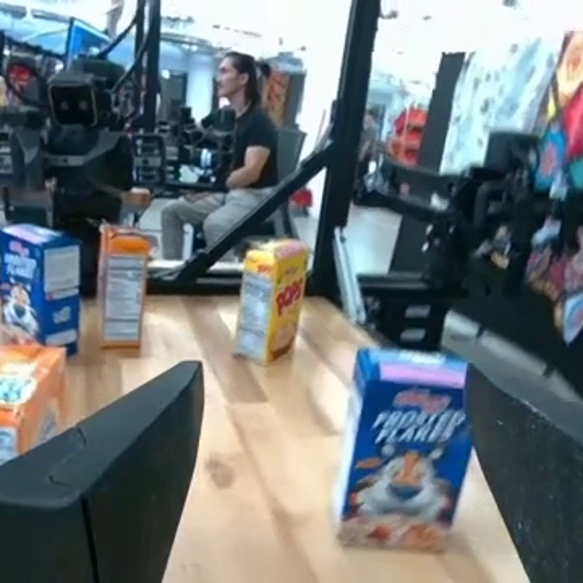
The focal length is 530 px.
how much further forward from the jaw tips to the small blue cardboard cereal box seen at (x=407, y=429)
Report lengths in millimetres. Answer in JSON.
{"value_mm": 172}
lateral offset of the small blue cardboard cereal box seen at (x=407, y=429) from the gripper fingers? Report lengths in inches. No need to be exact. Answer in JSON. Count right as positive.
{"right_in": 2}
